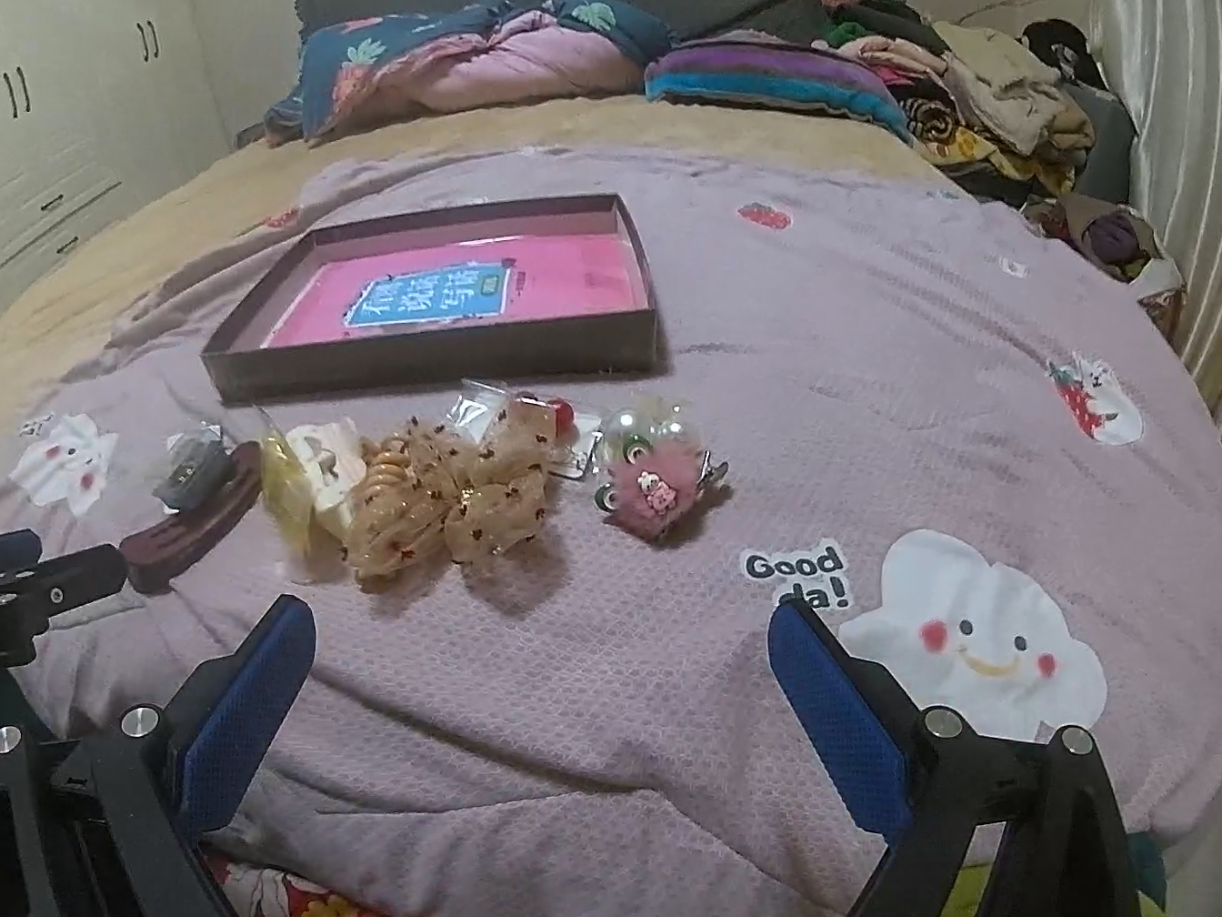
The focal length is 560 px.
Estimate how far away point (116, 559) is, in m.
0.159
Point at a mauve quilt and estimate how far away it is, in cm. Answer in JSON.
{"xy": [545, 756], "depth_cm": 17.3}
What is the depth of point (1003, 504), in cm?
21.5
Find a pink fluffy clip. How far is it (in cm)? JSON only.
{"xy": [656, 488], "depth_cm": 23.0}
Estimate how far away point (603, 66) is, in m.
1.150
